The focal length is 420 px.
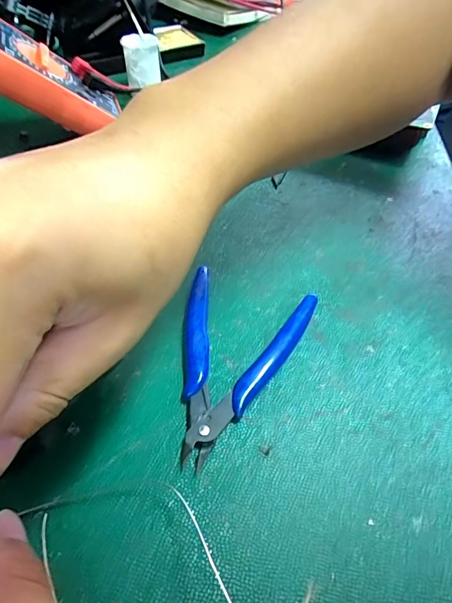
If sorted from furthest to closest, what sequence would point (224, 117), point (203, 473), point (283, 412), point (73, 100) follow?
point (73, 100)
point (283, 412)
point (203, 473)
point (224, 117)

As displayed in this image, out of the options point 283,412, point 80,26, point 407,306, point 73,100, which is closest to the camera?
point 283,412

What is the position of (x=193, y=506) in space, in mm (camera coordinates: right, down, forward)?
(-15, 93, 194)

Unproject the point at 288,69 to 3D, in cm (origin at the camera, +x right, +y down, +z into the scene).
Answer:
(2.6, -9.5, 17.3)

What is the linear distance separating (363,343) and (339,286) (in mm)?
47

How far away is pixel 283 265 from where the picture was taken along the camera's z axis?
0.296 m

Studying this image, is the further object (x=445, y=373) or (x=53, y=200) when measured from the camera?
(x=445, y=373)

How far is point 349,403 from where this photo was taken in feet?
0.752

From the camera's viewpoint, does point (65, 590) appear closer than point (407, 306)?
Yes

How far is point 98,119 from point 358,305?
0.272m

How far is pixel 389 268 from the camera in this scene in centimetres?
29.6

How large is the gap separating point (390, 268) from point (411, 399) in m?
0.102

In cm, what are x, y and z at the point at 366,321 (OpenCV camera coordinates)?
(8.8, 1.2, 26.5)

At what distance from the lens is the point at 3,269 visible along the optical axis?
3.79 inches

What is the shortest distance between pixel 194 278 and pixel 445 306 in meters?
0.163

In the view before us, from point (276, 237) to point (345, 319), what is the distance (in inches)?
3.32

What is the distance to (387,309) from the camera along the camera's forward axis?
0.272 meters

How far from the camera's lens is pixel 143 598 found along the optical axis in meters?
0.171

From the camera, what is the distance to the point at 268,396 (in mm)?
230

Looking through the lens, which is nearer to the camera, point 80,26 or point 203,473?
point 203,473

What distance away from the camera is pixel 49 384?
132 mm

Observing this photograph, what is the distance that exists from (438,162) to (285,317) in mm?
239

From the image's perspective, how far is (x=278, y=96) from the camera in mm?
169
